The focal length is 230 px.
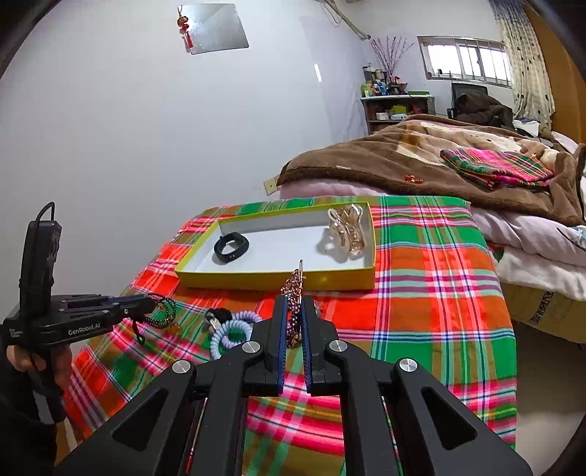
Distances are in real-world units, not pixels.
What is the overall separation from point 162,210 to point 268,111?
33.40 inches

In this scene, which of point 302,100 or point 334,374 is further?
point 302,100

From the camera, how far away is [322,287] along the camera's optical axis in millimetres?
248

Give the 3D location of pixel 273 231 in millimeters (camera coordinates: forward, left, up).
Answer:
(389, 32, 24)

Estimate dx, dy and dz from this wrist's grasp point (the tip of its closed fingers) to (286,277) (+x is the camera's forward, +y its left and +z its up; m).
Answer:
(0.123, 0.007, 0.001)

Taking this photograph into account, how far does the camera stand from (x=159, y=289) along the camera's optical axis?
0.335 m

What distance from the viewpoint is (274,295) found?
0.265 meters

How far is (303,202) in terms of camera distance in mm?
453

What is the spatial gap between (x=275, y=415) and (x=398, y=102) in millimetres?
2570

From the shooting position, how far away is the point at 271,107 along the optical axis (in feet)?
3.949

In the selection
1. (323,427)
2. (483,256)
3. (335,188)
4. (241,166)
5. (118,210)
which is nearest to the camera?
(323,427)

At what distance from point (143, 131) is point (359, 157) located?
890 millimetres

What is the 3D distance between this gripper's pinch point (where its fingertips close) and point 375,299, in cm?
12.8

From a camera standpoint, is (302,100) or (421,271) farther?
(302,100)

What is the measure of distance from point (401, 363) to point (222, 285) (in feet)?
0.866

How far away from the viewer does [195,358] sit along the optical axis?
0.213 meters

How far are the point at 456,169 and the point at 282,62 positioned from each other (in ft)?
4.262

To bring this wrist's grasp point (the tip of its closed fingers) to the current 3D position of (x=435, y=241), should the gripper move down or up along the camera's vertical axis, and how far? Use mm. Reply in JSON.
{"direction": "up", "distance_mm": 43}

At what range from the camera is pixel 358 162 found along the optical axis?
56.0 cm

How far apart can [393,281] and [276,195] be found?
1.258 m

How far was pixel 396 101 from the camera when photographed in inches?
70.94

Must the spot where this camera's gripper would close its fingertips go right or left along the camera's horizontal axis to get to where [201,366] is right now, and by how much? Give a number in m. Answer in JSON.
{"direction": "left", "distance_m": 0.034}

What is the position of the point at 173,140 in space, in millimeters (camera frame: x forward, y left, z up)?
(857, 546, 488)

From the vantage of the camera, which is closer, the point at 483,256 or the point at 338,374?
the point at 338,374

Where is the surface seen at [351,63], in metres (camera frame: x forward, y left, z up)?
(1.657, -0.598, 1.835)

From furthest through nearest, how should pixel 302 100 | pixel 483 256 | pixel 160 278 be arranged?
1. pixel 302 100
2. pixel 160 278
3. pixel 483 256

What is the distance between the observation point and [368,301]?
8.74 inches
